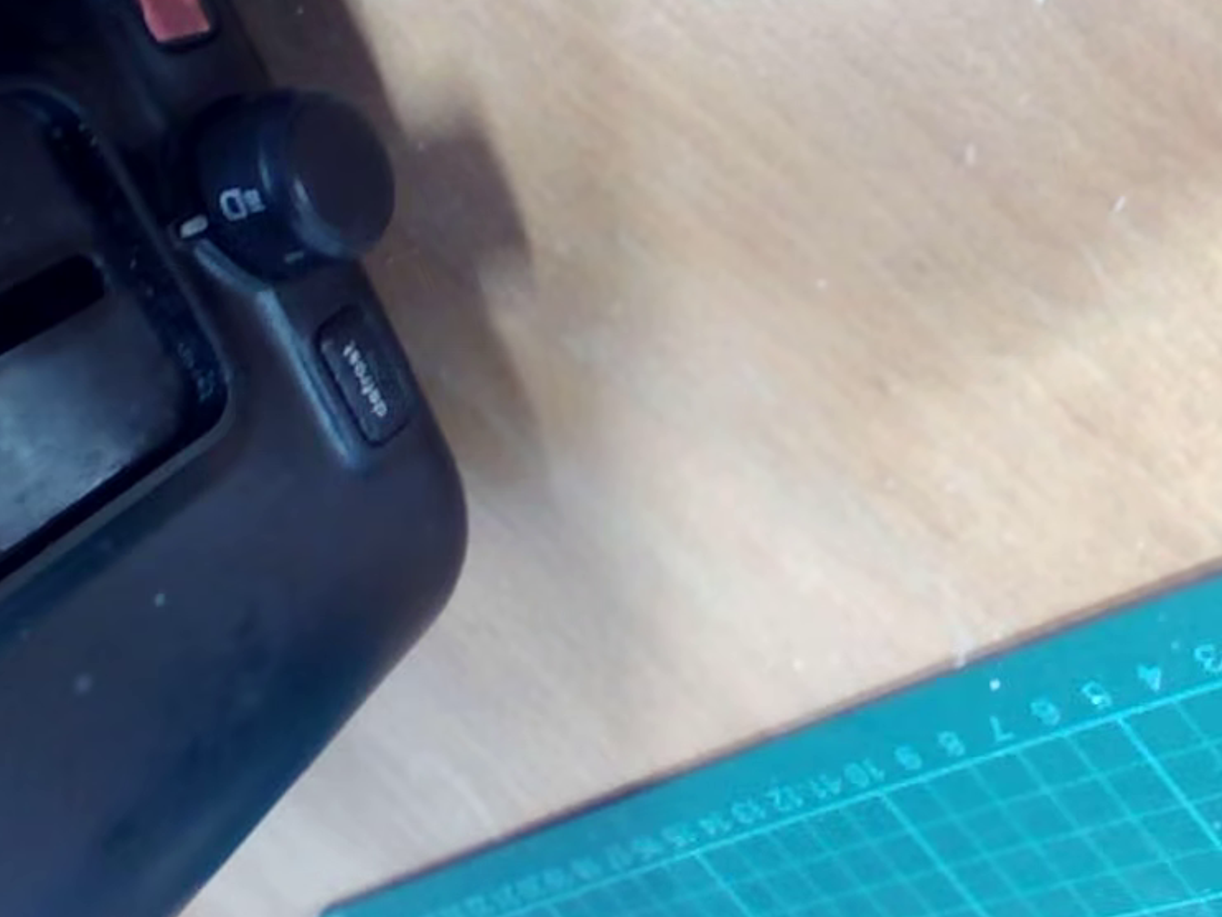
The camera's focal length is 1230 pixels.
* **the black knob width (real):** 37 mm.
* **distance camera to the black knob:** 239 mm.
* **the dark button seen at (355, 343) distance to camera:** 271 mm.
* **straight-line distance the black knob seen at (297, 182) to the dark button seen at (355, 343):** 44 mm.
